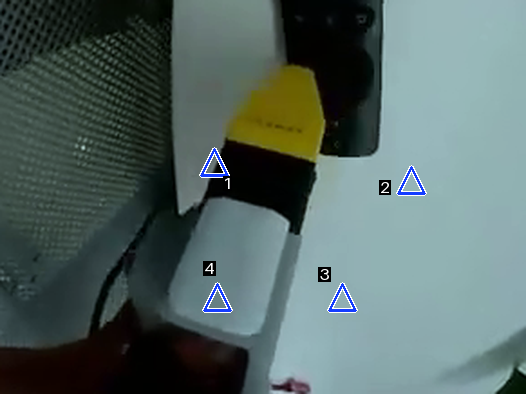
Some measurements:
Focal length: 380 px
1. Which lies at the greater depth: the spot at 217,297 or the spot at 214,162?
Probably the spot at 214,162.
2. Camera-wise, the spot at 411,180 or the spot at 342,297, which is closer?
The spot at 411,180.
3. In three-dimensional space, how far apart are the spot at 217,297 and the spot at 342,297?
I'd say 27 cm.
